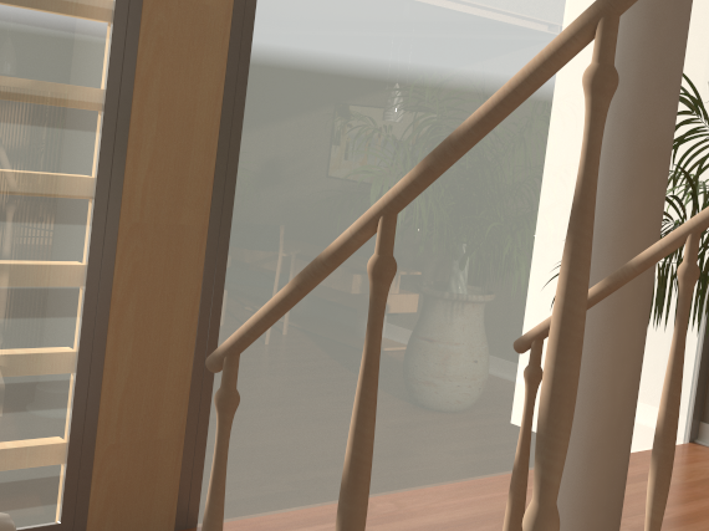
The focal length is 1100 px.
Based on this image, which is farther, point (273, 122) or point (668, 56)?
point (273, 122)

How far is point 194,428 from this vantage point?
4.26m

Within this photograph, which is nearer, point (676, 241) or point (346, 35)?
point (676, 241)

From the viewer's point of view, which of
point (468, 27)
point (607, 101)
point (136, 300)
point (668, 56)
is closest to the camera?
point (607, 101)

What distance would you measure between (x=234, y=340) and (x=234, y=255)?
2.07 meters

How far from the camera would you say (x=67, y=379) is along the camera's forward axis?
3.91 metres

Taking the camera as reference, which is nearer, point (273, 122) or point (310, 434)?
point (273, 122)

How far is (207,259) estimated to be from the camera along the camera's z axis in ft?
13.7

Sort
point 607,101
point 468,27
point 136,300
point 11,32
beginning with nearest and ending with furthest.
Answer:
point 607,101
point 11,32
point 136,300
point 468,27

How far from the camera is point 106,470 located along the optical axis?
4057 millimetres

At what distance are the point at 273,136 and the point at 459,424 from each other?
69.2 inches

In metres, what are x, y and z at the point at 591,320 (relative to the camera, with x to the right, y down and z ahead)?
(0.65, 0.15, 2.99)

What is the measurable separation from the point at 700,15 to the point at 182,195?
3.32m

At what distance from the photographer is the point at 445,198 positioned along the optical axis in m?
4.91

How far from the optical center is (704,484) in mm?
5641

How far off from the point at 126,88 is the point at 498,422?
2.54 metres

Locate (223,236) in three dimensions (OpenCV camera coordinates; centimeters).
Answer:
(-49, -11, 419)

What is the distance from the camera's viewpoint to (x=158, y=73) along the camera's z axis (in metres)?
3.91

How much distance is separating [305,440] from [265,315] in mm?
2584

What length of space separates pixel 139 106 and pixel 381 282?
7.34ft

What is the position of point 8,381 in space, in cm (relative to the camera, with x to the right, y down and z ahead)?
(-114, 38, 377)

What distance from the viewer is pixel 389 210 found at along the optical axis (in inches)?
73.4

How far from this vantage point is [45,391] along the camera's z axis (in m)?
3.86
